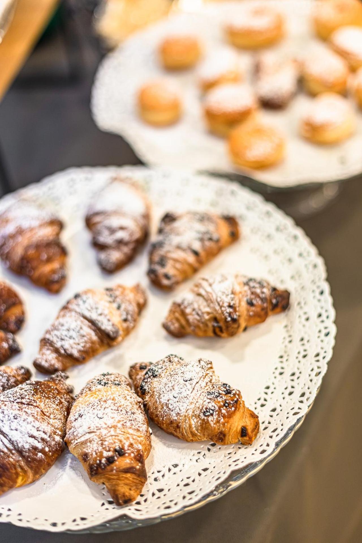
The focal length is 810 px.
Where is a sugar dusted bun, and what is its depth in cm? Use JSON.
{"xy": [328, 119], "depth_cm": 92.6}
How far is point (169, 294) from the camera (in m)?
0.792
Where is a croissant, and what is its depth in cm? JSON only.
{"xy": [193, 401], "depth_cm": 67.3}
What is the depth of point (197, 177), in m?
0.874
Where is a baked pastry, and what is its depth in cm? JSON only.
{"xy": [111, 436], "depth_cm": 65.6}
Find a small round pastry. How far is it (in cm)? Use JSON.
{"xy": [255, 27], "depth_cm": 106.3}
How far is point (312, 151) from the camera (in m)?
0.943
